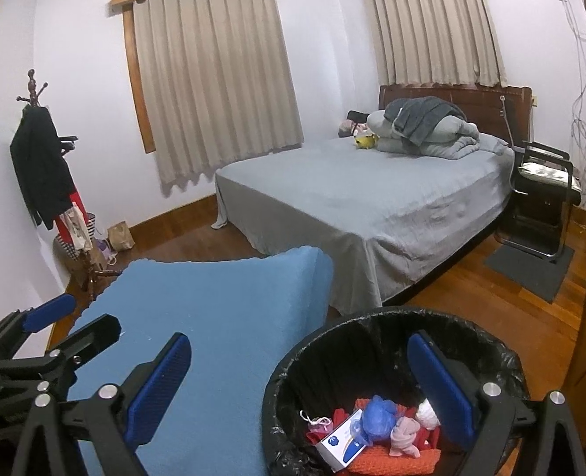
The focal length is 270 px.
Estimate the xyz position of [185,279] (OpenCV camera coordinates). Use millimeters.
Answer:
(-268, 99, 631)

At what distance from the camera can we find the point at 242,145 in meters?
2.617

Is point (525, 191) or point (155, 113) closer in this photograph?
point (525, 191)

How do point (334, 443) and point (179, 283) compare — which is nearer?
point (334, 443)

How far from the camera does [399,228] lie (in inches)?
35.07

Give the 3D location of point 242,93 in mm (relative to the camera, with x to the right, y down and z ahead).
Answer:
(-511, -1453, 2413)

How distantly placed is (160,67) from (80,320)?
234.1 centimetres

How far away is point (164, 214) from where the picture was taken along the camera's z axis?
96.97 inches

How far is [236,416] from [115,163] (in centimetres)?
255.2

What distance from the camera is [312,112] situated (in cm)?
295.6

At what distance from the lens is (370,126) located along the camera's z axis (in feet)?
6.184

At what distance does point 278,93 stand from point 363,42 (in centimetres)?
132.9

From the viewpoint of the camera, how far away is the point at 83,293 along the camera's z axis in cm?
162.3

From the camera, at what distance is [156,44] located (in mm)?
1782

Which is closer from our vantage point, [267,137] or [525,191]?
[525,191]

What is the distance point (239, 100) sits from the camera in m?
2.428

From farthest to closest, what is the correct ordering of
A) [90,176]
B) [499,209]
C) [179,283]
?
1. [90,176]
2. [499,209]
3. [179,283]

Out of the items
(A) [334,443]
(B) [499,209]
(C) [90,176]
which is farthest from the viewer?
(C) [90,176]

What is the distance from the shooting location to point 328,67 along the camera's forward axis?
111.80 inches

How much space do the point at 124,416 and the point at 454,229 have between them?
131.0cm

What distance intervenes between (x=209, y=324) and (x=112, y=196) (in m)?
2.359

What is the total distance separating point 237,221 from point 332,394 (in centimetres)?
175.8

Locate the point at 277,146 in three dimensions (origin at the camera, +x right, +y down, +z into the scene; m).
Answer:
(-0.174, -0.990, 2.816)
